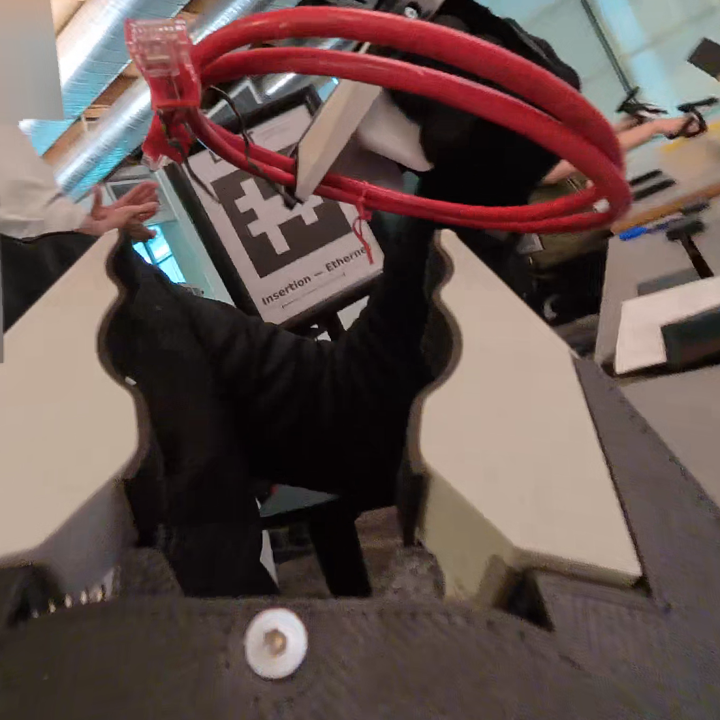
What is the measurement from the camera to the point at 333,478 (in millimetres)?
485

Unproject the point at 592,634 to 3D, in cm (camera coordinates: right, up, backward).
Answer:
(2.2, -2.7, -6.3)

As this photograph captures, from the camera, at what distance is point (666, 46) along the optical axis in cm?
423.6

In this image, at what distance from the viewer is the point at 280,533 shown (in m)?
1.66

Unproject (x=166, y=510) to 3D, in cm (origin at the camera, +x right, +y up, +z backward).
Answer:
(-13.2, -9.5, -34.4)

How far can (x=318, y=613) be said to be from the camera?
2.20 inches

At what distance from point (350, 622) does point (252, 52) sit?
0.12 metres

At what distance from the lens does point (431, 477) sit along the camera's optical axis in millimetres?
75

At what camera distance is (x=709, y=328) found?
669mm

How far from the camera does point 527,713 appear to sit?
0.175 ft

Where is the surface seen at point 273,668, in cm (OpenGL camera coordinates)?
(-1.0, -2.9, -5.5)

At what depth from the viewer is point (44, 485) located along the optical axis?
0.07m

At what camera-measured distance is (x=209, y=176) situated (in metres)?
0.67
